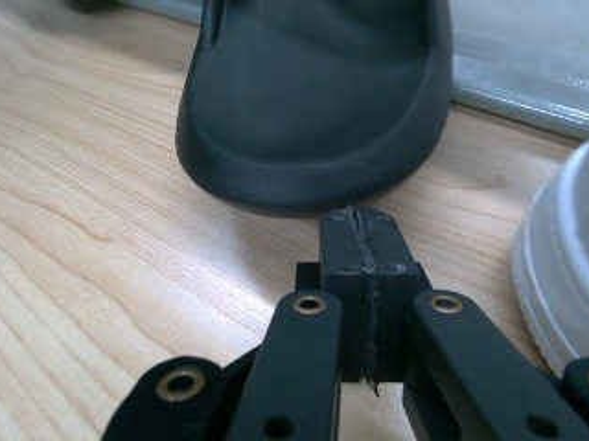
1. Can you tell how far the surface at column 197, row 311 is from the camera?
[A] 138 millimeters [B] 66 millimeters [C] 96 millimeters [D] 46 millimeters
A
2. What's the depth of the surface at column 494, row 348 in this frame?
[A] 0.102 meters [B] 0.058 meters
B
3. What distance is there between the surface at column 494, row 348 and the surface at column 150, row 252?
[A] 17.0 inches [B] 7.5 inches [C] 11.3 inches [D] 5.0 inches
D
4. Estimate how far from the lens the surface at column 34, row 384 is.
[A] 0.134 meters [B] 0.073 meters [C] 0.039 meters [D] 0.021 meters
A
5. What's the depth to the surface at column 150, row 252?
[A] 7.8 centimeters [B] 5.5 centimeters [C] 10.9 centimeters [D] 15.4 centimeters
D
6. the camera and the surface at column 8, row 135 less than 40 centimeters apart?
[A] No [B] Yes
B
